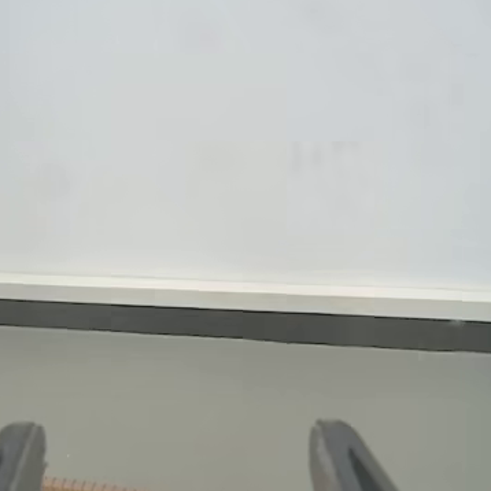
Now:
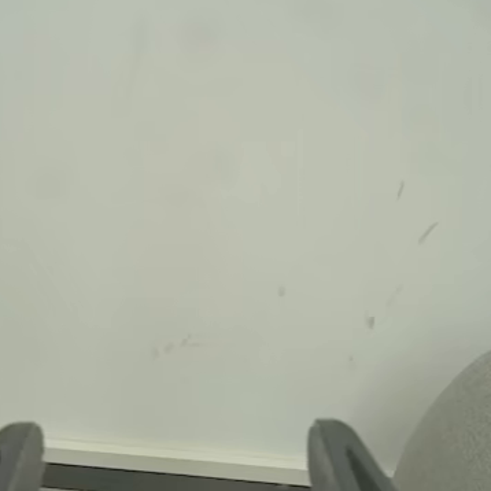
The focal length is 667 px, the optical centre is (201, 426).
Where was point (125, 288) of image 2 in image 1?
[260, 73]
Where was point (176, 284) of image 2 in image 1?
[327, 59]
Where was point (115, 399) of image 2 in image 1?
[251, 225]
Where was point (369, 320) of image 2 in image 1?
out of view
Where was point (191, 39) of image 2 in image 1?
out of view
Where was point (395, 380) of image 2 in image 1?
out of view
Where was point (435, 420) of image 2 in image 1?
out of view
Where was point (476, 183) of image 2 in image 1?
out of view
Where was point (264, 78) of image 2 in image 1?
out of view
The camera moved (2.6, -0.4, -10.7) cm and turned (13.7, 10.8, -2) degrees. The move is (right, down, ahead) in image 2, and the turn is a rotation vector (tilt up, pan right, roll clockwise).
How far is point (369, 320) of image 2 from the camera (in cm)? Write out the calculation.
In image 1: out of view, so can't triangulate
Depth by eye: about 65.0 cm
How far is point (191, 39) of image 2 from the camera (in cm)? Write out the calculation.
In image 1: out of view, so can't triangulate
Depth by eye: about 52.6 cm
